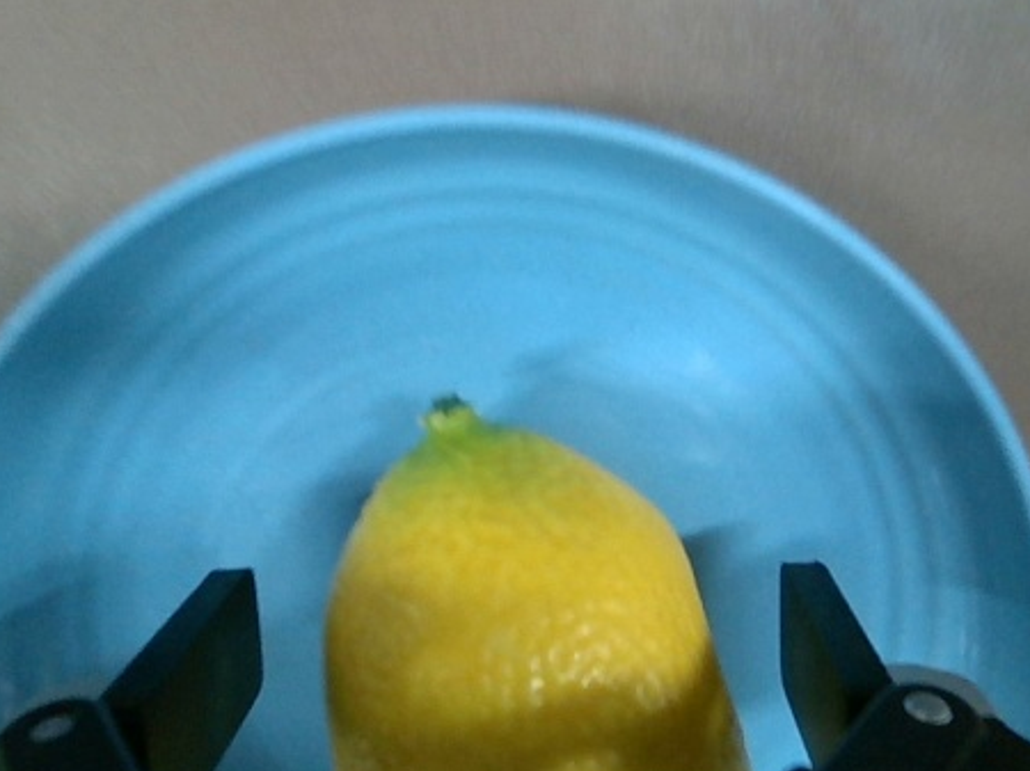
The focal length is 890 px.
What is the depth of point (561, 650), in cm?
12.2
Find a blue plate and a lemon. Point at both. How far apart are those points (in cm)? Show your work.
Blue plate: at (529, 252), depth ≈ 16.1 cm
Lemon: at (529, 641), depth ≈ 12.2 cm
Difference in the image plane ≈ 5.4 cm
Depth difference = 16.1 - 12.2 = 3.9 cm
Straight-line distance = √(difference in the image plane² + depth difference²) = √(5.4² + 3.9²) = 6.7 cm
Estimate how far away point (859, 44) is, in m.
0.165
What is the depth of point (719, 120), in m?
0.166
